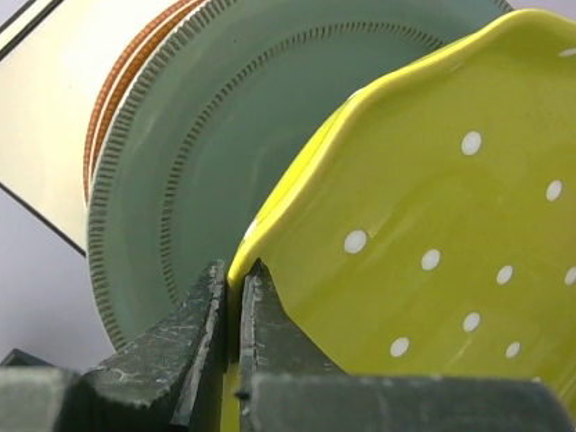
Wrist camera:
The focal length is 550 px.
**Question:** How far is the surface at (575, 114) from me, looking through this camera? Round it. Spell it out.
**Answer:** Eighteen centimetres.

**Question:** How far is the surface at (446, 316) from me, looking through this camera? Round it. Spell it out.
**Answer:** Nineteen centimetres.

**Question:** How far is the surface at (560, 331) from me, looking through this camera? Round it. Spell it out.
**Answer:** Twenty-one centimetres.

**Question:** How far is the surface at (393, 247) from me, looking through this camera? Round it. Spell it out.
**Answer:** Seventeen centimetres.

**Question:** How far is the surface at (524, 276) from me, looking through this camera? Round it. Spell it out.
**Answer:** Twenty centimetres.

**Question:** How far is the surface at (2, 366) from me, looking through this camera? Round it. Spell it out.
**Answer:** Sixty-one centimetres.

